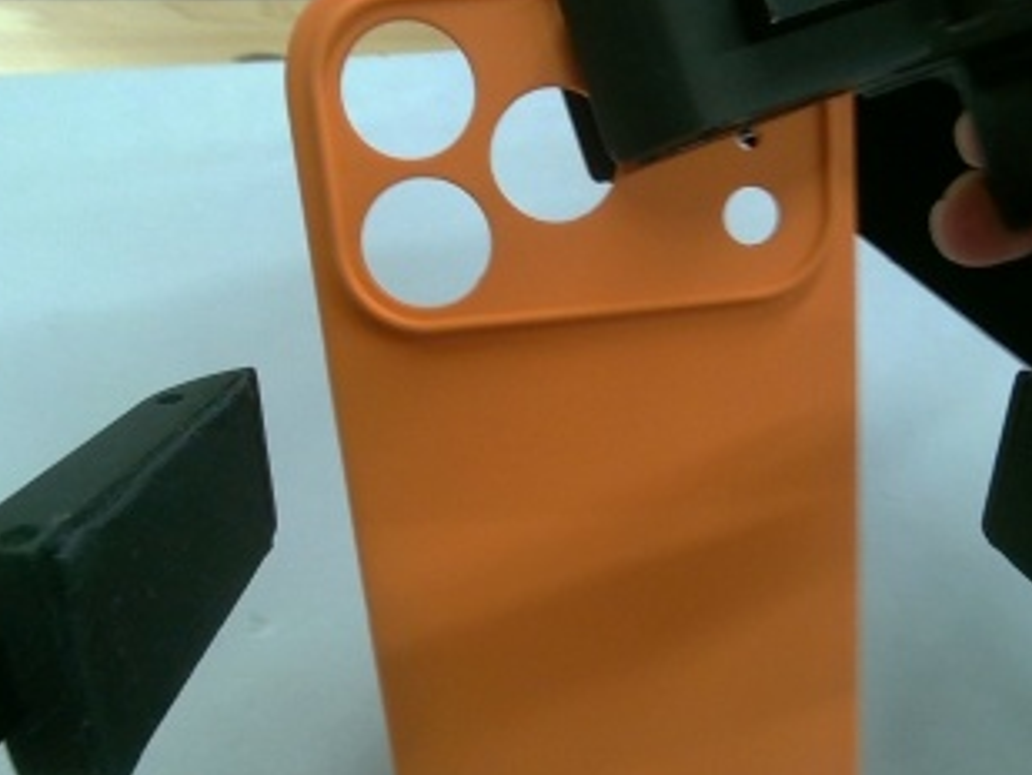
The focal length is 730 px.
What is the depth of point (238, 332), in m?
0.242
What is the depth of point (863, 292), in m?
0.398
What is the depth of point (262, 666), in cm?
17.8
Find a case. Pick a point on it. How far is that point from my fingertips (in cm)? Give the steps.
Where the fingertips would meet: at (615, 397), depth: about 11.2 cm
Case: at (612, 536), depth: about 8.4 cm
Ahead = object depth - fingertip depth = 8.4 - 11.2 = -2.8 cm
Right of the fingertips: about -0.3 cm
Down from the fingertips: about 1.6 cm
Total distance = sqrt(ahead^2 + right^2 + down^2) = sqrt((-2.8)^2 + (-0.3)^2 + 1.6^2) = 3.2 cm
